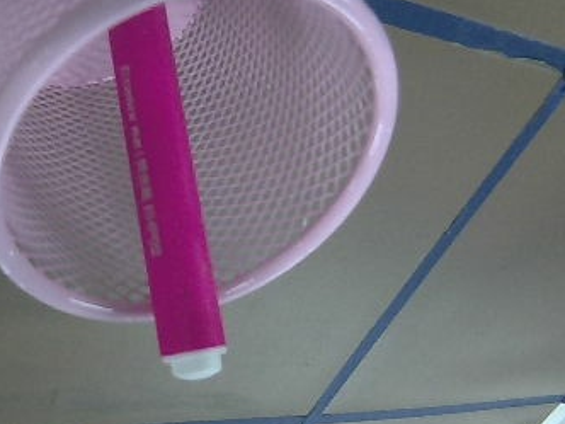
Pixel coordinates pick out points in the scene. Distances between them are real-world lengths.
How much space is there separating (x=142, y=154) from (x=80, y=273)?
3.1 cm

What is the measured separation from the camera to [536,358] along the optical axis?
0.534m

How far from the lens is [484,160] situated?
1.205 ft

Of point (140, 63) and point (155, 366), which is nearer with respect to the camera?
point (140, 63)

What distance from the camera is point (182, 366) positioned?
0.175 m

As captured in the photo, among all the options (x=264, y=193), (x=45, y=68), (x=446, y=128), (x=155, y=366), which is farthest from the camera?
(x=155, y=366)

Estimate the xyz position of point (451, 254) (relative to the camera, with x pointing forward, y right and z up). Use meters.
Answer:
(0.408, 0.084, -0.022)

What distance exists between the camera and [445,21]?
299 mm

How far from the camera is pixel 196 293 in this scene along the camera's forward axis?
0.569ft

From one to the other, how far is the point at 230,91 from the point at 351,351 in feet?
0.830

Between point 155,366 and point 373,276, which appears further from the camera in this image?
point 373,276

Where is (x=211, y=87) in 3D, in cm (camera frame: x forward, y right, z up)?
(21.3, -1.9, 3.3)

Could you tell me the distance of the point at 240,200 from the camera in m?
0.201

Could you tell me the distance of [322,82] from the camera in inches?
7.38

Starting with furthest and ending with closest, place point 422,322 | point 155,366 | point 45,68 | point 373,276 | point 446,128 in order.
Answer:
point 422,322 > point 373,276 > point 155,366 > point 446,128 > point 45,68

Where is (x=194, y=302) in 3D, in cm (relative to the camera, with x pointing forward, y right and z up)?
(17.3, -1.9, -2.0)

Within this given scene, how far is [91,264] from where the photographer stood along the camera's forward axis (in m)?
0.182

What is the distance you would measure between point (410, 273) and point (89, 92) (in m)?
0.234

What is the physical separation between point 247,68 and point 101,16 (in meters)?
0.082

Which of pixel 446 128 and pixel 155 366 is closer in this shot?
pixel 446 128

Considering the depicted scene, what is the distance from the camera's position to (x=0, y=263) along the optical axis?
15.3 centimetres

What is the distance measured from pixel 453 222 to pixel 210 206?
211mm
